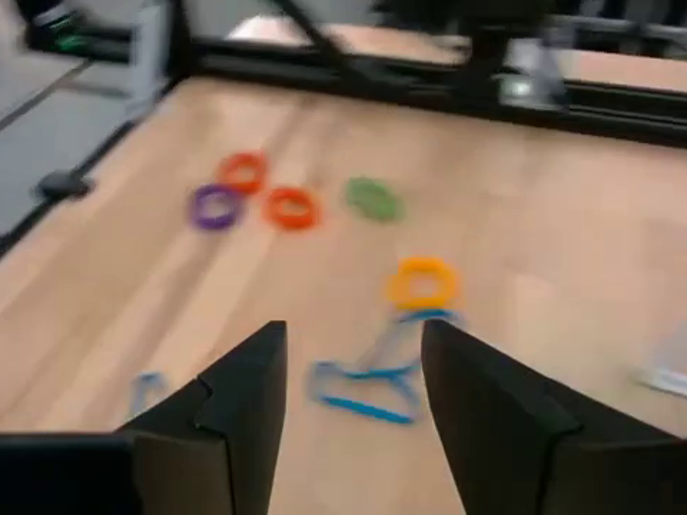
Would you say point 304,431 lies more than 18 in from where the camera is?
No

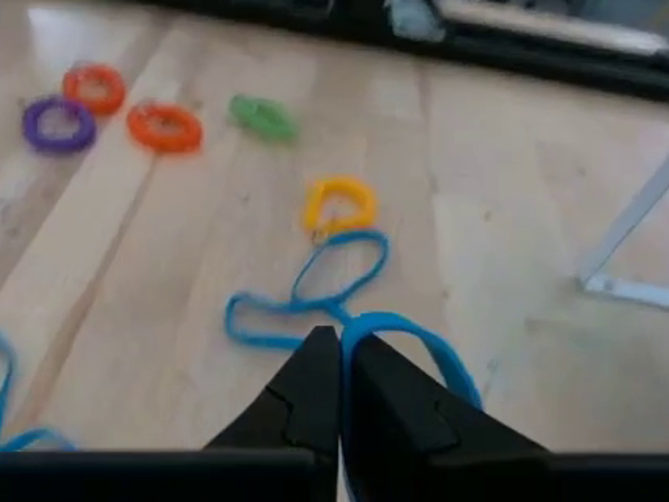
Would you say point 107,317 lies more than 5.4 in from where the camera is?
Yes

